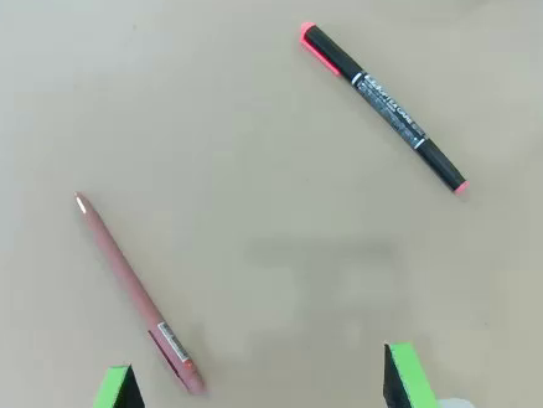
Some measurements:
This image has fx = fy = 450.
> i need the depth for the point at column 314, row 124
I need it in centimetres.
26.2 centimetres
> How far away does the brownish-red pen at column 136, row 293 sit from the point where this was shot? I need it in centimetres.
25.5 centimetres
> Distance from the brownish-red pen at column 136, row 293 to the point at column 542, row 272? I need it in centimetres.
24.2 centimetres
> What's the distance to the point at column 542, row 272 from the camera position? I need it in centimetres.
23.0 centimetres
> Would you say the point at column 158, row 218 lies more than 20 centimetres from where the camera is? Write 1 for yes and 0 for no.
1
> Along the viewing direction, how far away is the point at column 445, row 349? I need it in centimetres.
23.1 centimetres
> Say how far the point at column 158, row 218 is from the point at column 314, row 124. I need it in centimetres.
10.9 centimetres
